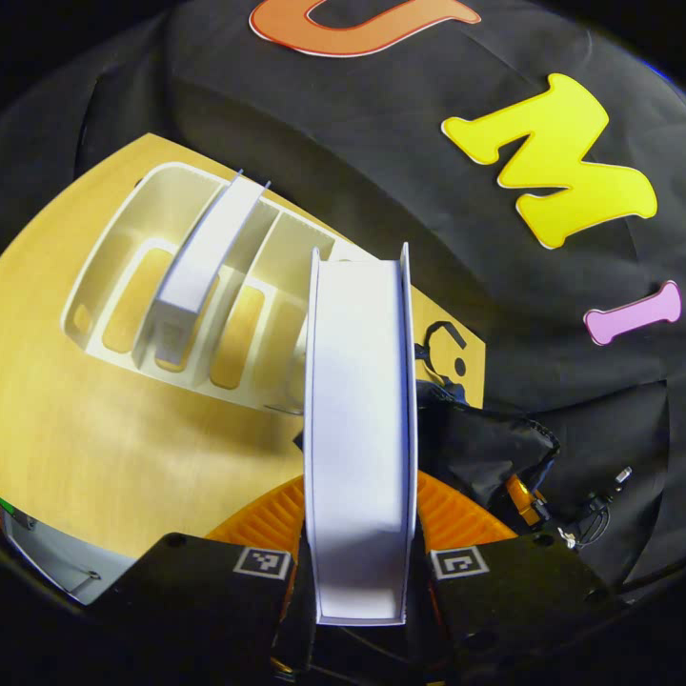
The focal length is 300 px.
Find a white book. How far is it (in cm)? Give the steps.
Location: (359, 401)
Edge pixels: (304, 436), (415, 434)
Size in the image = sqrt((415 - 304)^2 + (436 - 434)^2) = 111 px
Actual size: about 4.0 cm
Distance = focal length * actual size / size in the image = 300 * 4.0 / 111 = 10.8 cm
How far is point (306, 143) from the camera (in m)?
0.372
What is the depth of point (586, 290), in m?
0.515
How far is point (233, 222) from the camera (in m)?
0.223
